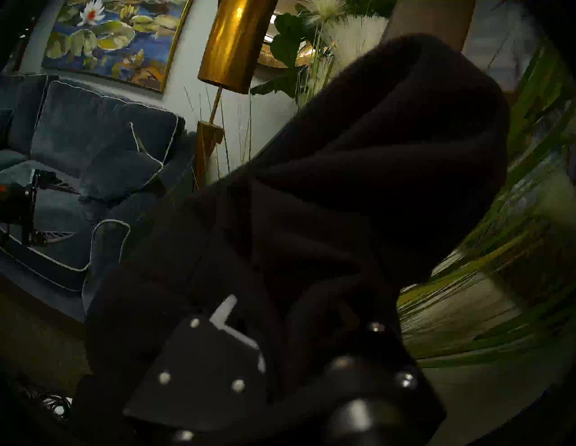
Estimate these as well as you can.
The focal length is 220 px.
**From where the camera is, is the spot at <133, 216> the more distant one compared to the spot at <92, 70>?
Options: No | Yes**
No

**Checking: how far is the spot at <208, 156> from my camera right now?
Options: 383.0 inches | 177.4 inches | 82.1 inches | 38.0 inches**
38.0 inches

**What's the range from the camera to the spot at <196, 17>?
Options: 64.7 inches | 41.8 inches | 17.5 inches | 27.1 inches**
41.8 inches

